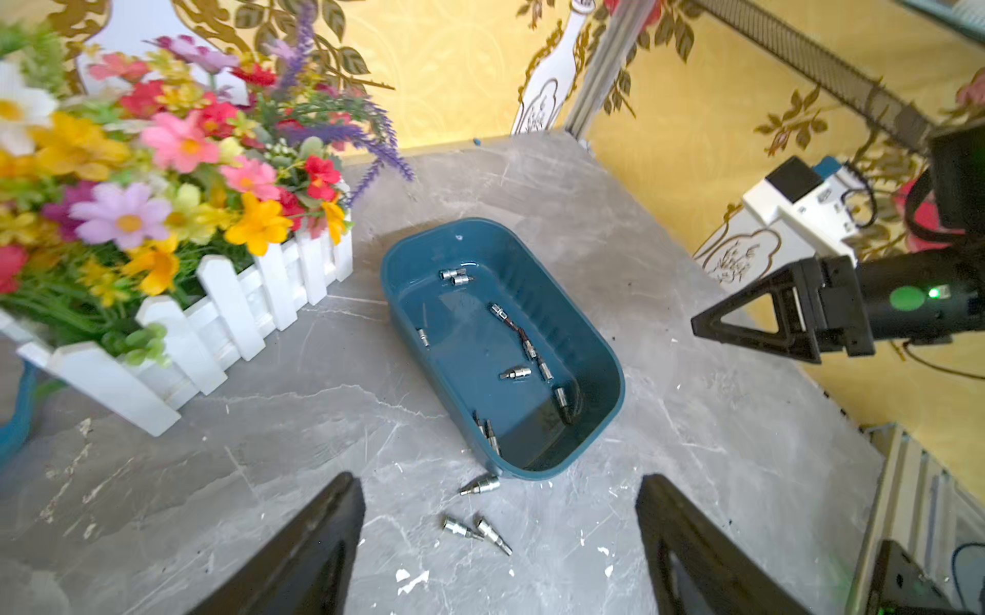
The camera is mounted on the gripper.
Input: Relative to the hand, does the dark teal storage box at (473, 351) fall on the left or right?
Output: left
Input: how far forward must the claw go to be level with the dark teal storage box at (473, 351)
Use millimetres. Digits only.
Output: 242
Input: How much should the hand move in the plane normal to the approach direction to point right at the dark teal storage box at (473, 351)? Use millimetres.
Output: left 23 and down 125
